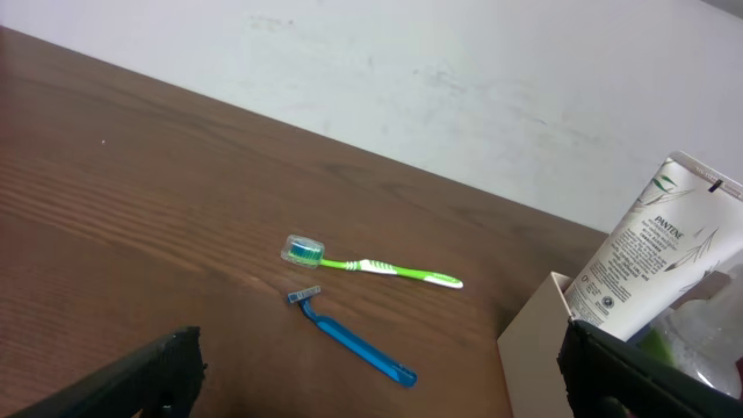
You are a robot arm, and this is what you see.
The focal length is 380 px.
### Which way and how far, on each of its three axes, should the hand travel to reach the blue razor (centimetres)? A rough figure will do. Count right and down and forward as positive.
[1, 16, 13]

### What's the horizontal offset of the white tube from the tool tip in this view (centimetres)? A rough figure will do. Count right as positive.
19

### How much further along its pointing direction must the tool tip go to reach the level of the green toothbrush (centimetres)? A rough figure will do.
22

### How far does the TCP still need to travel forward to reach the level of the white tube (centimetres)? A rough figure will do.
13

